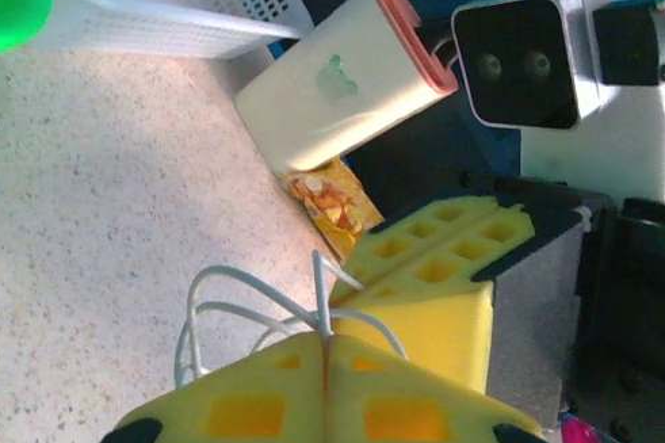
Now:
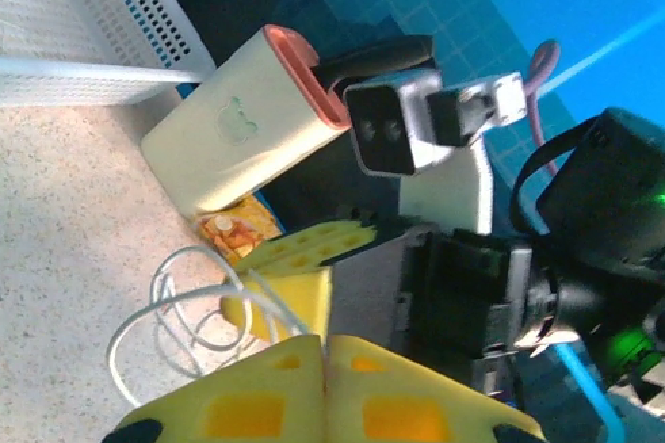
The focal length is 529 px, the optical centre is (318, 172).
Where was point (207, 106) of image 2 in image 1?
[306, 63]
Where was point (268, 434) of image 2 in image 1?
on the gripper
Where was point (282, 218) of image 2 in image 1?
[367, 183]
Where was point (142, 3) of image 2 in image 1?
out of view
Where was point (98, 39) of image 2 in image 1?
out of view
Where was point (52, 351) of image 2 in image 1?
[155, 293]
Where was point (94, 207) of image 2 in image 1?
[192, 158]
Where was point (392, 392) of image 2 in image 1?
on the gripper
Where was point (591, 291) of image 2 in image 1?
out of view
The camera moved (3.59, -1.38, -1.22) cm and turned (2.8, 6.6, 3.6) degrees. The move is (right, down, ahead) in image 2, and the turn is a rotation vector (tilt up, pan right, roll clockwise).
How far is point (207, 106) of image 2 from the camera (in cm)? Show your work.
In image 1: (306, 63)
Lens distortion: small
With the camera's turn undone = (306, 63) rotated by (-2.8, -6.6, -3.6) degrees = (239, 92)
Shift in x = 239 - 207 = 32 px
Pixels from centre = 239 - 318 = -79 px
Depth = (focal length · move right - pixels from centre · move ahead) / shift = (529 · 3.59 - (-79) · (-1.22)) / 32 = (1899.11 - 96.38) / 32 = 1802.73 / 32 = 56.3 cm
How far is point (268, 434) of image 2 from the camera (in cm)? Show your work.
In image 1: it moves with the camera, so can't triangulate
Estimated depth ≈ 7.0 cm
